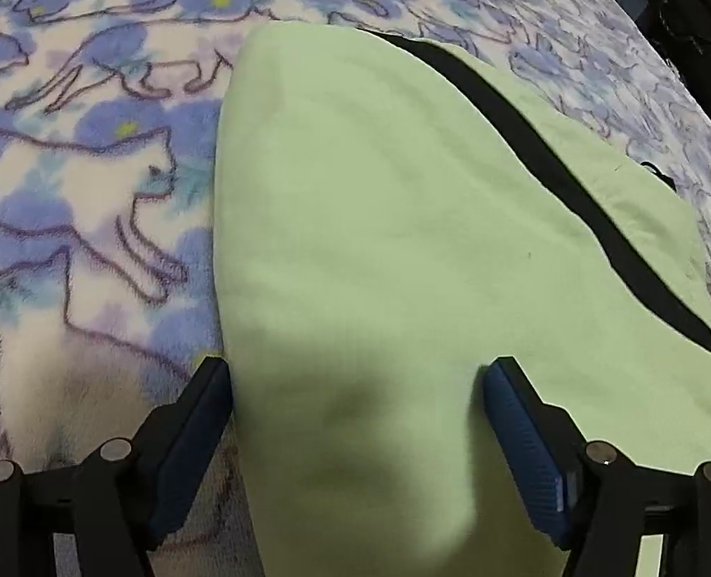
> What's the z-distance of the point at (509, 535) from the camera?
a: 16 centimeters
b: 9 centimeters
b
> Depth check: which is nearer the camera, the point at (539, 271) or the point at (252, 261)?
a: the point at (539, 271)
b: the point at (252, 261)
b
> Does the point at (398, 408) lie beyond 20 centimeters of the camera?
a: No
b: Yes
a
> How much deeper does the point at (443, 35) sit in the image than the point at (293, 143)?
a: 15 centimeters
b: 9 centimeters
a
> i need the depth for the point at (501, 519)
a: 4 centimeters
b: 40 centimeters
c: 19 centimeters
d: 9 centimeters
d
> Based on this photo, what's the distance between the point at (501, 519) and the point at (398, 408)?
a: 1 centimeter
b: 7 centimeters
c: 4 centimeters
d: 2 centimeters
c
